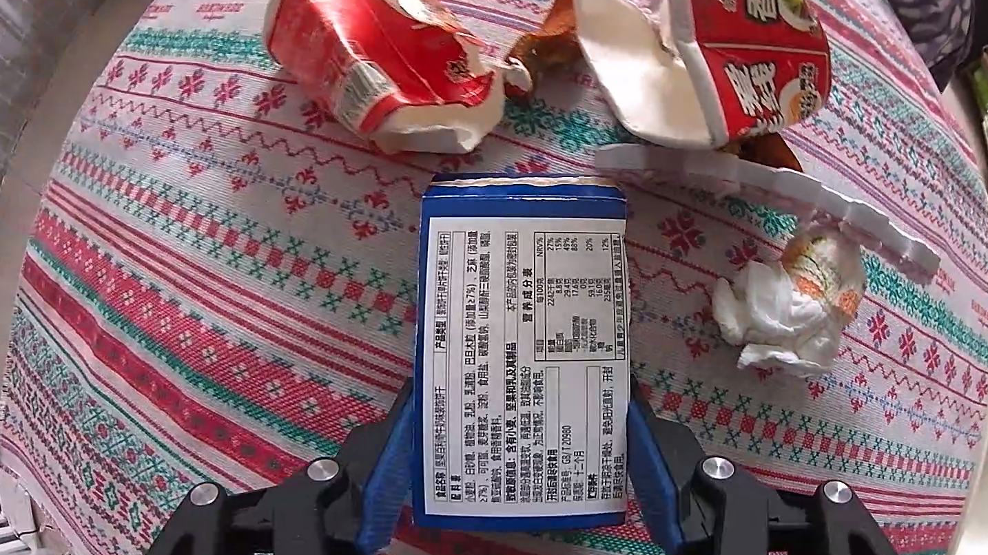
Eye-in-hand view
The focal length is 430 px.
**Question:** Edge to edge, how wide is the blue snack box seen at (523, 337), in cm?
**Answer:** 6 cm.

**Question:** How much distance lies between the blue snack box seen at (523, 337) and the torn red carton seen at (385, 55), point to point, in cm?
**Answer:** 9 cm.

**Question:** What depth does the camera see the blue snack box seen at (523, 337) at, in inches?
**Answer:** 4 in.

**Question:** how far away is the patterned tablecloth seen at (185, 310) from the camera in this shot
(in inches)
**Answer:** 5 in.

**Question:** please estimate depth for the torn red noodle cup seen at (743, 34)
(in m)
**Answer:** 0.09 m.

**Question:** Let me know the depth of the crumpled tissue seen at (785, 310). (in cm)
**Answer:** 11 cm.

